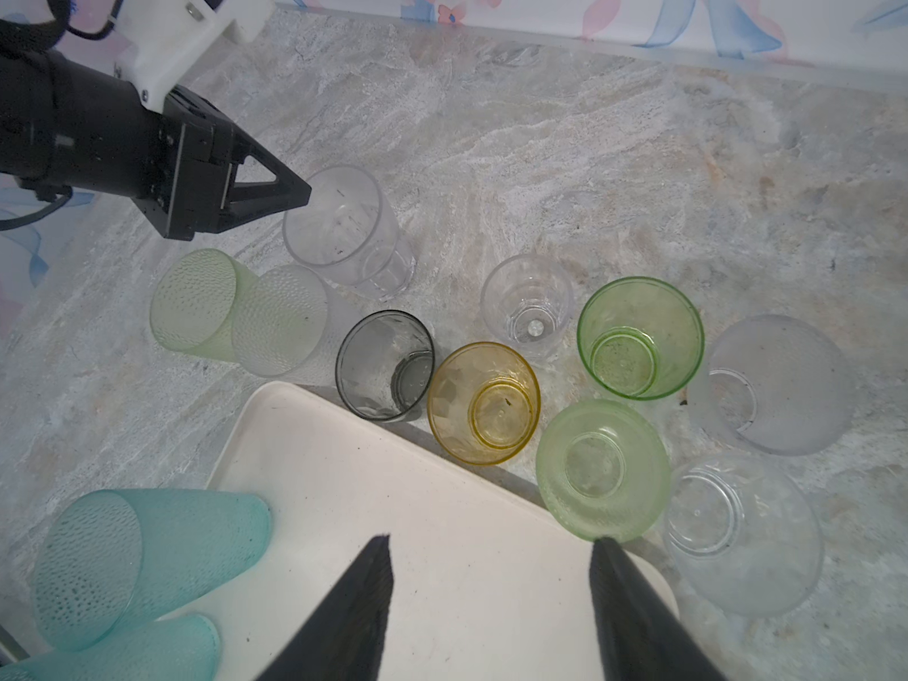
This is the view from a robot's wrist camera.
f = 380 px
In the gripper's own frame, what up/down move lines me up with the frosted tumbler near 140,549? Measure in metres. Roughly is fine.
0.11 down
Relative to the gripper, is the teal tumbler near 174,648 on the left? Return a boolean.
true
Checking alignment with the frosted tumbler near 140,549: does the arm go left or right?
left
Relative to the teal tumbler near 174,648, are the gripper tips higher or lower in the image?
higher
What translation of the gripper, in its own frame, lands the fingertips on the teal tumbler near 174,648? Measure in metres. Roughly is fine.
0.23 left, 0.22 down, 0.09 forward
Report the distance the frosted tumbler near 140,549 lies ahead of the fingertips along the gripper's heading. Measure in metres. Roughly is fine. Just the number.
0.09
